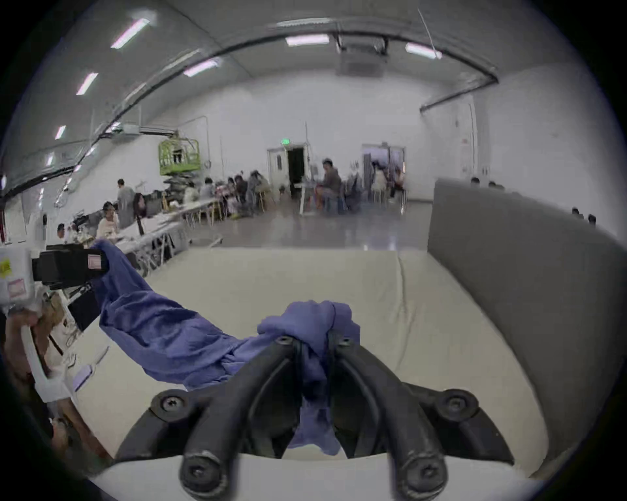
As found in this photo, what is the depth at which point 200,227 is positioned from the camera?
409.3 centimetres

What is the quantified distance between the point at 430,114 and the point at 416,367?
8270 millimetres

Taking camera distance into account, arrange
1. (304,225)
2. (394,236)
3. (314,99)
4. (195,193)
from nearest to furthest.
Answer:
(394,236) → (304,225) → (195,193) → (314,99)

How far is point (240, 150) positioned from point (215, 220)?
10.843ft

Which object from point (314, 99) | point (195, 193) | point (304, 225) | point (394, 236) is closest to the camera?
point (394, 236)

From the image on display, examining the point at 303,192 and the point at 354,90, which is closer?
the point at 303,192

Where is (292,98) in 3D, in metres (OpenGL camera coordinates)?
(-0.771, 5.509, -5.222)

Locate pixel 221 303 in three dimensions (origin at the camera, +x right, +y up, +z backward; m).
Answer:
(-0.412, -0.238, -0.751)

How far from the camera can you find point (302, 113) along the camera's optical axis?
5452mm

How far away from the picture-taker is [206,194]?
13.565ft

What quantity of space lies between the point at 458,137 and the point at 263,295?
8696 mm

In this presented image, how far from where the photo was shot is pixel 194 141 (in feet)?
19.356

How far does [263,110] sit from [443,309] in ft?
25.093

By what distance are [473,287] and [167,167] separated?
7572 millimetres

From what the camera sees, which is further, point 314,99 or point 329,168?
point 314,99

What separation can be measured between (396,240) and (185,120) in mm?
9225

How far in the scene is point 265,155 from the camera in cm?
616.5

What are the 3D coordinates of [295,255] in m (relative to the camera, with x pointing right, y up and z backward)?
(-0.119, -0.033, -1.196)

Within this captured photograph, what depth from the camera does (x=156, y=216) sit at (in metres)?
1.830

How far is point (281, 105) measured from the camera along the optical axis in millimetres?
5354

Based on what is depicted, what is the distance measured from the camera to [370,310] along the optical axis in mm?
688

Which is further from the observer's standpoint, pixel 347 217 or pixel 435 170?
pixel 435 170

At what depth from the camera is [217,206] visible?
461.2 centimetres
